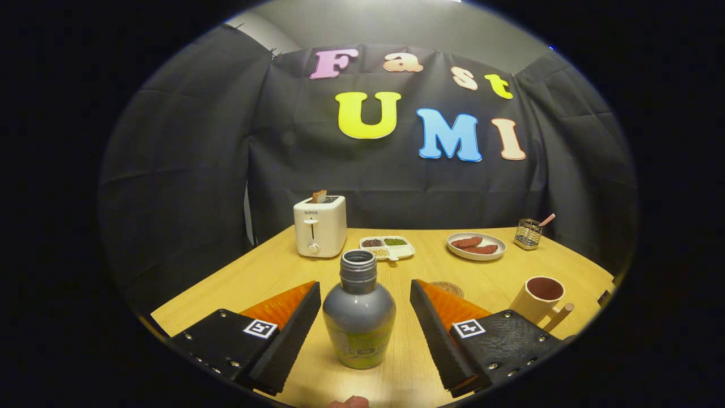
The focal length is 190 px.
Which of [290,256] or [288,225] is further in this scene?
[288,225]

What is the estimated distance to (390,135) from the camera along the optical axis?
0.74 meters

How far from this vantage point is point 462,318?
8.1cm

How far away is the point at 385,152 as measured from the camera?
2.456ft

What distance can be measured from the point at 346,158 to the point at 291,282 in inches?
23.68

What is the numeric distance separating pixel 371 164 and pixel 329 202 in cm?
36.1

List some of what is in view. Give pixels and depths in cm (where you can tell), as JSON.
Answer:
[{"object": "grey bottle", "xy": [359, 310], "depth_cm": 10.9}, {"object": "round brown coaster", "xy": [450, 287], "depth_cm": 30.9}, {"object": "cream cup", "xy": [538, 299]}, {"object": "white toaster", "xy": [320, 226], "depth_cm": 41.7}, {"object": "white plate", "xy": [476, 245], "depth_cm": 48.2}, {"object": "wooden table", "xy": [271, 272], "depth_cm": 35.7}]

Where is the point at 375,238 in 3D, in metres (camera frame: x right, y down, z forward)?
(0.022, 0.100, 0.594)

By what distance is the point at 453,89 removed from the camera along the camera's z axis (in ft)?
2.25

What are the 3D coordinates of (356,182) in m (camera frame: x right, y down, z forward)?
(-0.050, -0.140, 0.769)

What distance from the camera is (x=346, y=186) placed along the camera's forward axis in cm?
77.2

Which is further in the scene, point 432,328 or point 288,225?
point 288,225

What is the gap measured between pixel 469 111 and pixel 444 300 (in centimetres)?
99.8

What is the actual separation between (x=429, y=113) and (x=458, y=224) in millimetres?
618

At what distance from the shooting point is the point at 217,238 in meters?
0.59

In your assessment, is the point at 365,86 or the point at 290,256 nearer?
the point at 290,256

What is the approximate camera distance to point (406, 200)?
2.550 ft

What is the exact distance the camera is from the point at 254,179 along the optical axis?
0.74 meters
